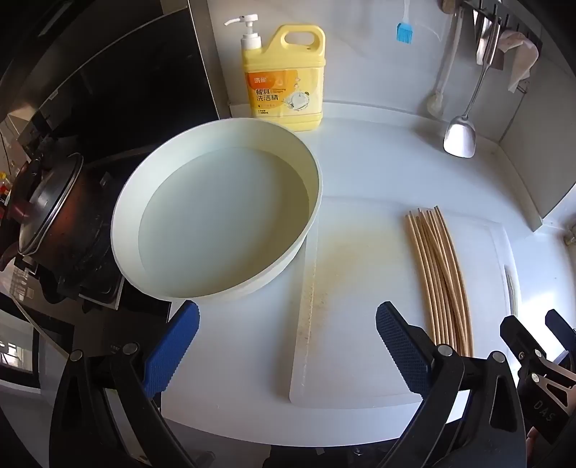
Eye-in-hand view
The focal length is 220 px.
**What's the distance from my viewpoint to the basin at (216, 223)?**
28 centimeters

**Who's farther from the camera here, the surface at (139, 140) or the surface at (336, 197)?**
The surface at (139, 140)

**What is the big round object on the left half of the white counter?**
A white basin.

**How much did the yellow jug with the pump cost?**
Can't tell from the photo.

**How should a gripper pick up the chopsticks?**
Grip gently across the middle.

